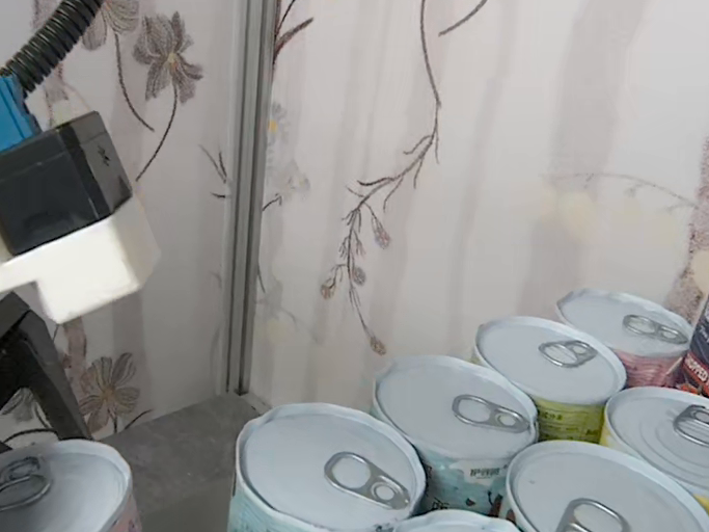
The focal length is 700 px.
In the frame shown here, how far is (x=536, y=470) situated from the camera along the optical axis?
0.295 metres

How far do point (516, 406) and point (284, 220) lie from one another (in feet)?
2.111

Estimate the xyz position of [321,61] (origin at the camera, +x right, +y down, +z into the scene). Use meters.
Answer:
(-0.044, -0.227, 0.843)

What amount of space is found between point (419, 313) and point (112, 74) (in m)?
0.435

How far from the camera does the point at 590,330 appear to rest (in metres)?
0.415

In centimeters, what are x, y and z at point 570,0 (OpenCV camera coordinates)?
(17.9, -21.2, 63.3)

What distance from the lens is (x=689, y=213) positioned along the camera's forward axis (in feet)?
1.967

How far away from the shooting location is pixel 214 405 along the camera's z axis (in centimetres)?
99.1

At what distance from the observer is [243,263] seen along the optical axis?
0.998 meters

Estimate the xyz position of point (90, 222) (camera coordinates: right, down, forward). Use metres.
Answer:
(-0.065, -0.010, 0.165)

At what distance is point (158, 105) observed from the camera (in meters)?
0.838

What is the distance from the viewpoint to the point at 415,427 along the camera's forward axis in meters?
0.309

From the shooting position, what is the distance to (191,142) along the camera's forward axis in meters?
0.891

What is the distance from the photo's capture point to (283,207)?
0.938m

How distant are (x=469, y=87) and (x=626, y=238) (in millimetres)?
202
